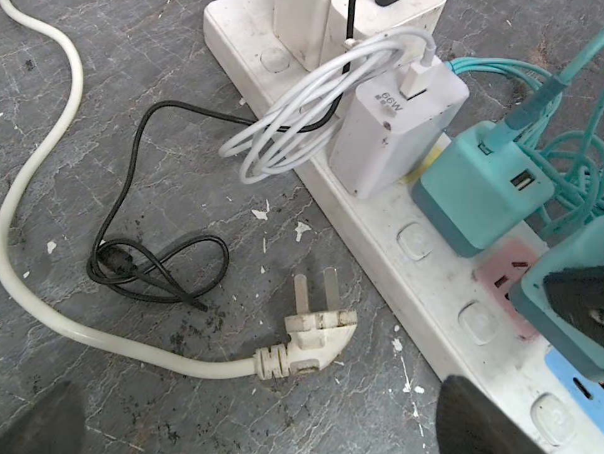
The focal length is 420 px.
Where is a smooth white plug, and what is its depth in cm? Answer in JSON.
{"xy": [322, 331], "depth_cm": 18.7}
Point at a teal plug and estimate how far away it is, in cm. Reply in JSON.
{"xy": [481, 187], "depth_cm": 17.5}
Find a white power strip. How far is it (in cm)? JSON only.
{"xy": [469, 344], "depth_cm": 18.5}
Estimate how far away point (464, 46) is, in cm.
32.0
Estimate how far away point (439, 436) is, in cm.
9.6
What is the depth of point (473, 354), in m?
0.183
